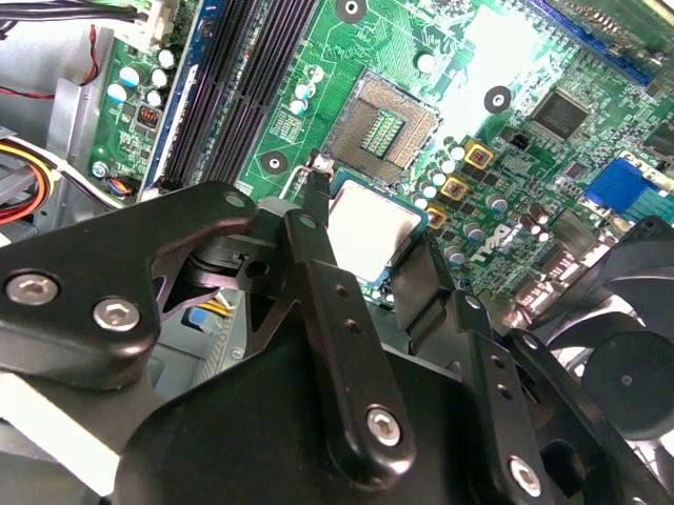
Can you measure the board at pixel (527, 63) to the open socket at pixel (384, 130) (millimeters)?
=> Approximately 66 millimeters.
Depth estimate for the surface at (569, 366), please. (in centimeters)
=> Approximately 17.8 centimeters.
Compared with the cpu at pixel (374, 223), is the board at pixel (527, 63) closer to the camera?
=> No.
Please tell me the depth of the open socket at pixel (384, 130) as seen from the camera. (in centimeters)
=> Approximately 19.0 centimeters.
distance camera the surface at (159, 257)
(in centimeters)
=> Approximately 7.9 centimeters.
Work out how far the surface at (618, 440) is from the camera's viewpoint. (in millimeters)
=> Approximately 97 millimeters.
